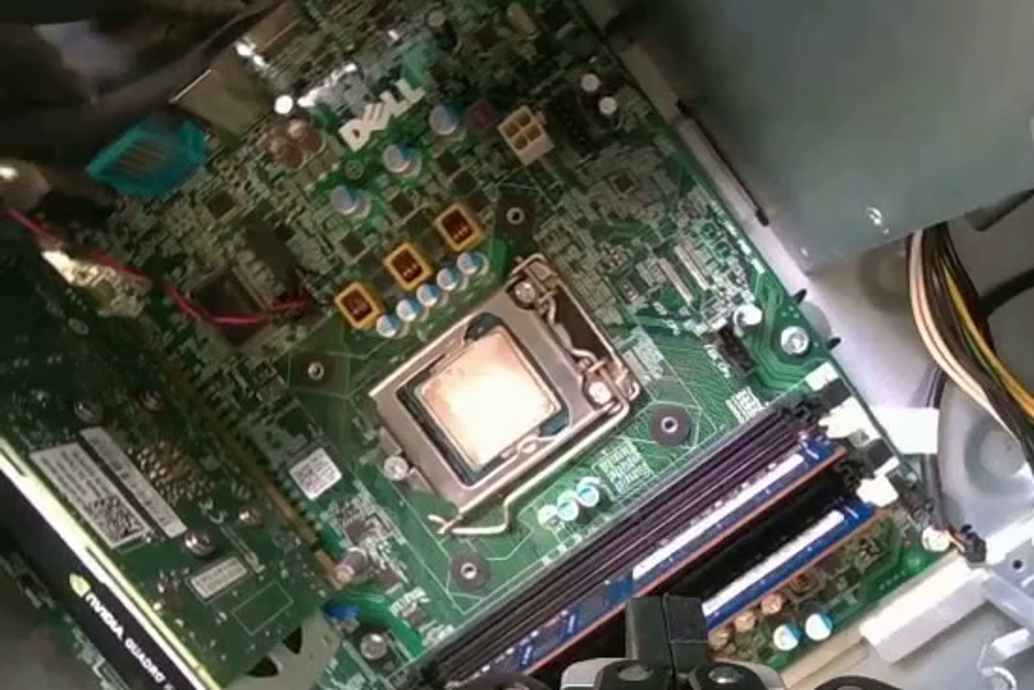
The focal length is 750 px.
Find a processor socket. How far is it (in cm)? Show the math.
Position in the image: (520, 387)
Edge pixels: (418, 476), (596, 326)
Size in pixels = √((596 − 418)² + (476 − 326)²) = 233 px
Real size ≈ 6.9 cm
Distance from the camera = focal length × real size ÷ size in pixels = 750 × 6.9 ÷ 233 = 22.2 cm
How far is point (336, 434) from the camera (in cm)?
22.3
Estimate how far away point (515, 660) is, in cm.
20.0
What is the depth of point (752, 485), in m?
0.206
